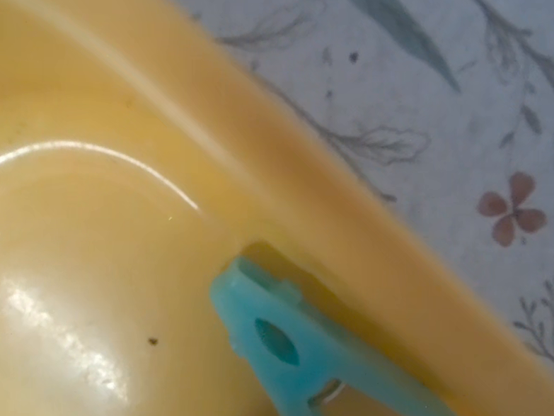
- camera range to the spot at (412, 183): 10.2 centimetres.
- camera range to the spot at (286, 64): 9.7 centimetres.
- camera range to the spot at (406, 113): 10.0 centimetres.
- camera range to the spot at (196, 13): 9.5 centimetres.
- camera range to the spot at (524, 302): 10.7 centimetres.
